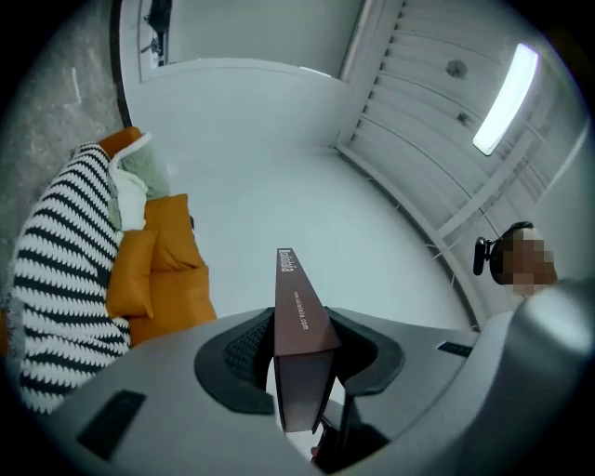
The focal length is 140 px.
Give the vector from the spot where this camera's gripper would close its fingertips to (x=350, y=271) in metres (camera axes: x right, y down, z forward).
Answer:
(0.373, 0.178, 0.845)

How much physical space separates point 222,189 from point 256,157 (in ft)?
2.345

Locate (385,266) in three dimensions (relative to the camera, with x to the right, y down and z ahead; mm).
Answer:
(740, 231, 1049)

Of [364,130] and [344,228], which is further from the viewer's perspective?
[364,130]

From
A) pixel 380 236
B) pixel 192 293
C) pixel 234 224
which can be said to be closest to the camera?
pixel 192 293

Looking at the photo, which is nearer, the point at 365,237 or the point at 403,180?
the point at 365,237

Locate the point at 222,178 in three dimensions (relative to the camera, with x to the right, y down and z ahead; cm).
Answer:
(-70.8, -57.4, 119.1)

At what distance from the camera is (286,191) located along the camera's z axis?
4.188 ft

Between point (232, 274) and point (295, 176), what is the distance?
1.186m

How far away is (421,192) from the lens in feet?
4.428

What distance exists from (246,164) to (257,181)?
37.4 cm

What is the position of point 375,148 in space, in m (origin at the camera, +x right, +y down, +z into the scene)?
(1.161, -1.347, 1.709)

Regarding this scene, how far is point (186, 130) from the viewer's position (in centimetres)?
101.2

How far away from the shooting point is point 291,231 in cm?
102.8

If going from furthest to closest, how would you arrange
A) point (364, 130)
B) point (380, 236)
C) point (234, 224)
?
point (364, 130), point (380, 236), point (234, 224)

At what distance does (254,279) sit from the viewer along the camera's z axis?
2.559ft

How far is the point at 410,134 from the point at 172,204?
95.76 inches

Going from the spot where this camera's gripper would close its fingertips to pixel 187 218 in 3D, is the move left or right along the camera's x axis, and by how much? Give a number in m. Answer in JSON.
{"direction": "left", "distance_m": 0.631}

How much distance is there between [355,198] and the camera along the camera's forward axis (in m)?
1.483

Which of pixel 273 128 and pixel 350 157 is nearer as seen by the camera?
pixel 273 128

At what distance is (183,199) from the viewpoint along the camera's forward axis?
2.353 feet

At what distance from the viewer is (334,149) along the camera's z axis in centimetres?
212.9

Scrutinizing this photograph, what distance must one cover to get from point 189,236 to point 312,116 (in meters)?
2.034

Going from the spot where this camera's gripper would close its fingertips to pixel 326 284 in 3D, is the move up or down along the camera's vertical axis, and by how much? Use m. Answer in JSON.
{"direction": "down", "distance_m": 0.237}

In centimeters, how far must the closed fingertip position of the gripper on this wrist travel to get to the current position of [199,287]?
59.3

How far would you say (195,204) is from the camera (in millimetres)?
967

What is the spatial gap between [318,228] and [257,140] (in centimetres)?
138.2
